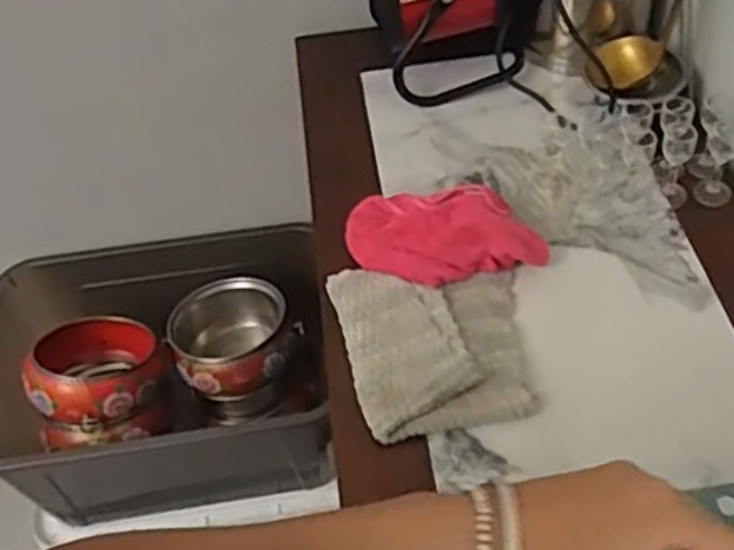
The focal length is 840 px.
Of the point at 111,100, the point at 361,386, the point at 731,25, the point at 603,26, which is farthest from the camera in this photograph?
the point at 111,100

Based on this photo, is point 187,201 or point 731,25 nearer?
point 731,25

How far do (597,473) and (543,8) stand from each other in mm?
765

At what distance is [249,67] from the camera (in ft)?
3.96

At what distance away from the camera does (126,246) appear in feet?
4.38

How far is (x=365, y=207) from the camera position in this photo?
80.9 cm

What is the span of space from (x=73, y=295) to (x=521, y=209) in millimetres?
802

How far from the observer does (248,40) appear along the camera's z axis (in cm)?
116.9

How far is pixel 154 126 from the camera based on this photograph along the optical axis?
4.002ft

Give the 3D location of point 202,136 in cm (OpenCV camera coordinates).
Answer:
(-24.1, -20.6, 125.3)

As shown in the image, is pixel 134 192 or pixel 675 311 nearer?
pixel 675 311

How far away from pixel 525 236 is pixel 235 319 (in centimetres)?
70.6

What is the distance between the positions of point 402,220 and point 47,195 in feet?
2.29

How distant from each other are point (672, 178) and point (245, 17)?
62.3 cm

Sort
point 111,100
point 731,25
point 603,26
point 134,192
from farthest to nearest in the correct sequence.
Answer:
point 134,192 > point 111,100 > point 603,26 > point 731,25

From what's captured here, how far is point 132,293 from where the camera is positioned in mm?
1368

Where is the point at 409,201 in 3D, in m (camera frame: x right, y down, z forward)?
(0.041, -0.071, 0.795)

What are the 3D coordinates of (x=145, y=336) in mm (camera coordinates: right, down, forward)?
(-338, 93, 1331)

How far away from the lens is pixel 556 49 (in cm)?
99.4

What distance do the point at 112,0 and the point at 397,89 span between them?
0.36 m

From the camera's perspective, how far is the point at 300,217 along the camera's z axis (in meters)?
1.35

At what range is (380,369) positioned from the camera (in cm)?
69.5
